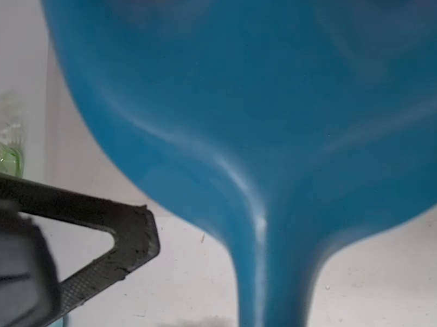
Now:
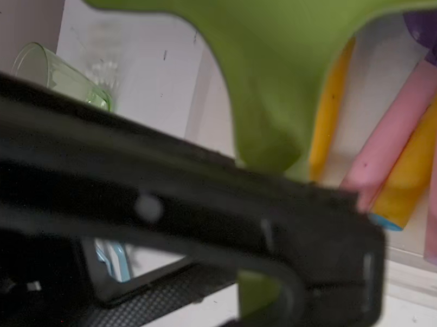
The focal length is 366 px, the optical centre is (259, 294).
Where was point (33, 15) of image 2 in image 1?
out of view
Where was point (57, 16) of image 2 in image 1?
out of view
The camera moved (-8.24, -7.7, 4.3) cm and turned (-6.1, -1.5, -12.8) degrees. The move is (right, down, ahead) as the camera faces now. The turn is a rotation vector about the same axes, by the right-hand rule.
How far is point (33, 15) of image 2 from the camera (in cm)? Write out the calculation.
Match in image 1: out of view, so can't triangulate
Depth ≈ 47.5 cm
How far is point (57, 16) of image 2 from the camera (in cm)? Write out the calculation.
Match in image 1: out of view, so can't triangulate
Depth ≈ 49.6 cm
